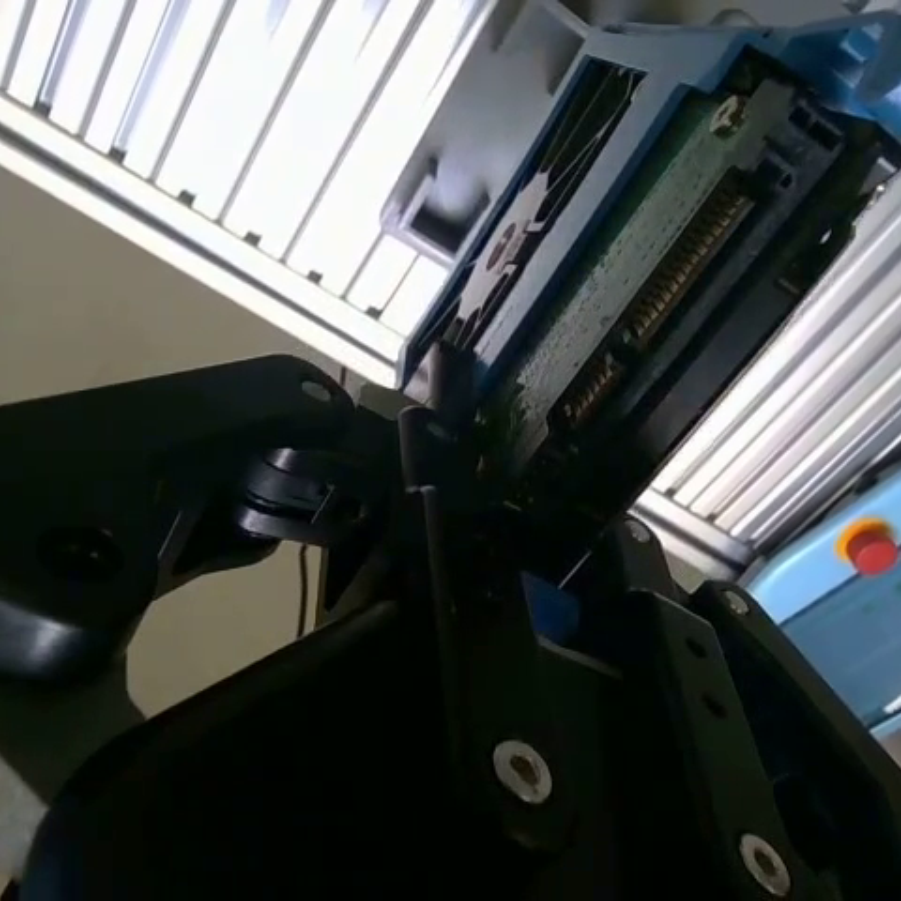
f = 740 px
Tell me how wide the red button at pixel (871,549) is.
A) 2.9 cm
B) 6.0 cm
C) 0.6 cm
D) 1.4 cm
Answer:
A)
